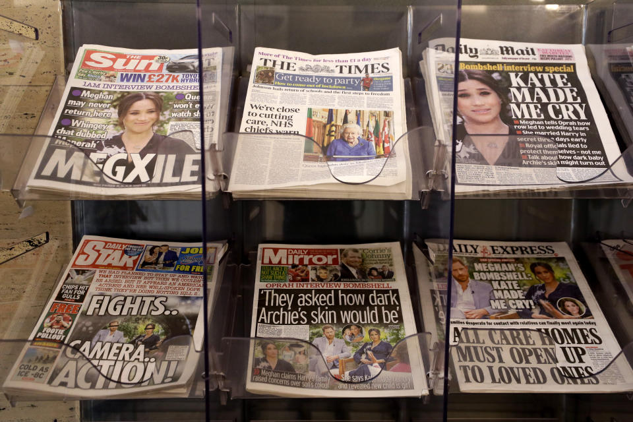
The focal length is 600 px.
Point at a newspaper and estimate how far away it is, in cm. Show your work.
Location: (521, 115)
Endpoints: (421, 64), (630, 179)
Size in pixels = √((630 - 421)² + (179 - 64)²) = 239 px
Physical size ≈ 40.0 cm
Distance = focal length × physical size / size in pixels = 600 × 40.0 / 239 = 100.4 cm
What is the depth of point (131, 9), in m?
1.11
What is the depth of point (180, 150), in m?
0.87
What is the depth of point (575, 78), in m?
1.06
